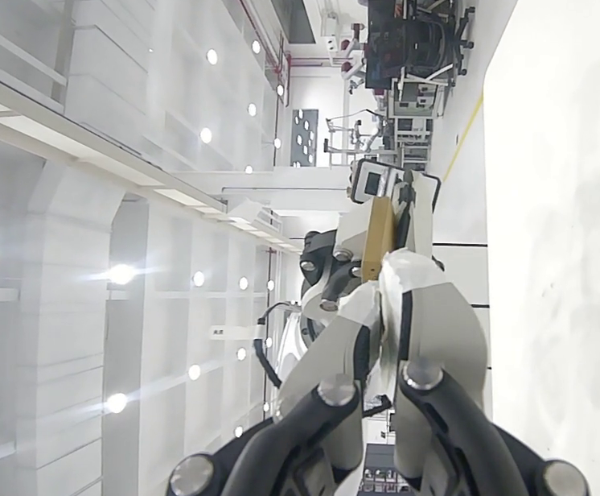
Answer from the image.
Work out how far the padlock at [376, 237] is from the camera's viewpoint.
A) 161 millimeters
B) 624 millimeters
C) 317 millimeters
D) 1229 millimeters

A) 161 millimeters

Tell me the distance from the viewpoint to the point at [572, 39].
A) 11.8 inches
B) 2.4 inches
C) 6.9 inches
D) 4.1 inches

A) 11.8 inches

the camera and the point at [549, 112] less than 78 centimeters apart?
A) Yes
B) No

A) Yes

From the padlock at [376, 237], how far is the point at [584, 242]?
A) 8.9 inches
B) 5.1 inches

A) 8.9 inches

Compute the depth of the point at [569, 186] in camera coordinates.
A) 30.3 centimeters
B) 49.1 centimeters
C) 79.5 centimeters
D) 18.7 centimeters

A) 30.3 centimeters

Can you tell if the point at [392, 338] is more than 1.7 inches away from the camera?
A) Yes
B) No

A) Yes

